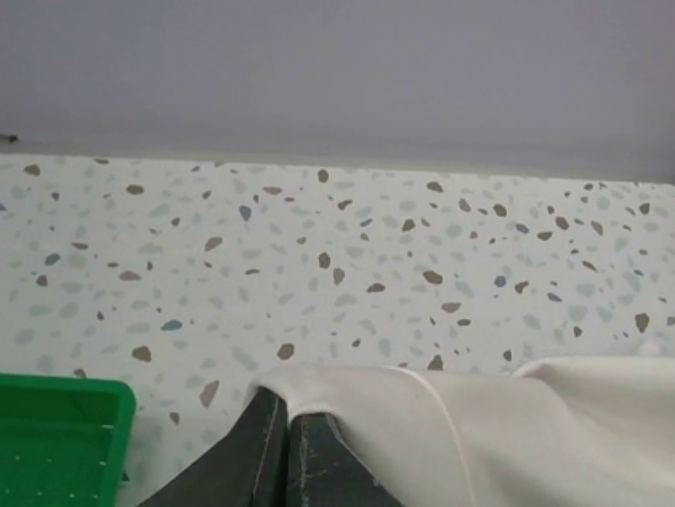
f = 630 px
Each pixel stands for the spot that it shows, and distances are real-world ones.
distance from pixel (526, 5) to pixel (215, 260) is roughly 39.0 cm
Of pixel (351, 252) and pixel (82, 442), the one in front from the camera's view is pixel (82, 442).
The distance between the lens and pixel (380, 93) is 68.8 cm.
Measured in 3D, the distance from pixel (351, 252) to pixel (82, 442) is 31.3 cm.
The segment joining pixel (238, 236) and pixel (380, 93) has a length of 21.8 cm.
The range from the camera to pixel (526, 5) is 61.2 cm.
